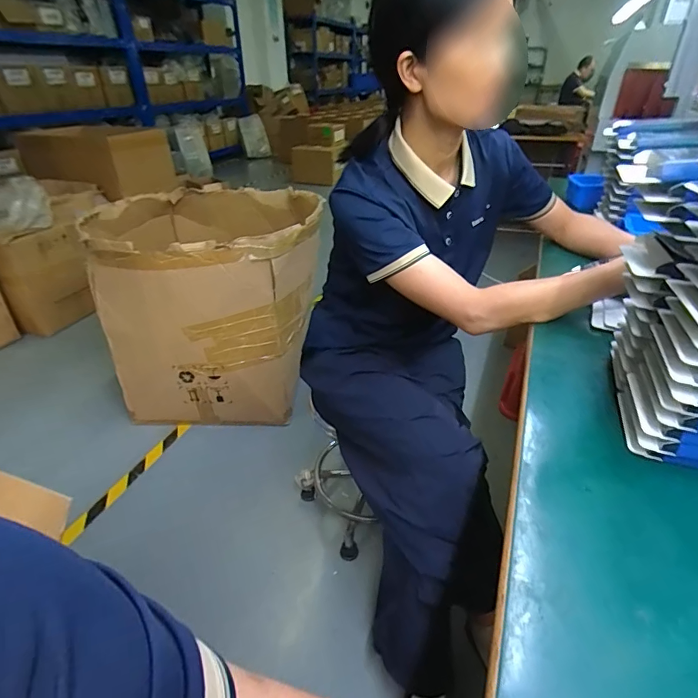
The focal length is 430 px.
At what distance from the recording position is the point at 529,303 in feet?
2.045

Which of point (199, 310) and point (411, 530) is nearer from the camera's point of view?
point (411, 530)

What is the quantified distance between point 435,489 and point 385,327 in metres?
0.325

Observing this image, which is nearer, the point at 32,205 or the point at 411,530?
the point at 411,530

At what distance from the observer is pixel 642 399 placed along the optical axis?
16.59 inches

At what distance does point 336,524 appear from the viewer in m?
1.139

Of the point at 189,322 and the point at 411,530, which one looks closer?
the point at 411,530

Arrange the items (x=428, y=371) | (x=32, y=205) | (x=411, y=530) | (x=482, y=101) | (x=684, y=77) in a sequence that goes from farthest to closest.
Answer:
1. (x=32, y=205)
2. (x=684, y=77)
3. (x=428, y=371)
4. (x=411, y=530)
5. (x=482, y=101)

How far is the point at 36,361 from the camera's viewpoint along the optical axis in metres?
1.732

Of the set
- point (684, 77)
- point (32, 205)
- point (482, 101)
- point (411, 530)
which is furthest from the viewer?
point (32, 205)

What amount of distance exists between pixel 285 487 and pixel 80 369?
3.389 ft

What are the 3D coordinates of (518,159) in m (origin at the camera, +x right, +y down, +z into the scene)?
(0.311, -0.347, 0.795)

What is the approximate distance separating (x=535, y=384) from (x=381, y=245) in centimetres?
31.1

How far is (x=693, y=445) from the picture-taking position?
0.384m

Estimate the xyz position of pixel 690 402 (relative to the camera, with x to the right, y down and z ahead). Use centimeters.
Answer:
(28.0, 4.4, 35.5)

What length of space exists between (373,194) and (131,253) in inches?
28.86

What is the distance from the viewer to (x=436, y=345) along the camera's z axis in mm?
942

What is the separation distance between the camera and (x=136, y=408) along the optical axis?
1.419 meters

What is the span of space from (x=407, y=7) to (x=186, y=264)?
78.5cm

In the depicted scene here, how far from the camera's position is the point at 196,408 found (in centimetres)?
141.1

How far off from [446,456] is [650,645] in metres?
0.408

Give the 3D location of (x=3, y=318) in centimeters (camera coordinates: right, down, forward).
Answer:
(-142.1, -12.5, 178.3)

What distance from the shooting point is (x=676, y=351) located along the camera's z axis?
1.201 ft
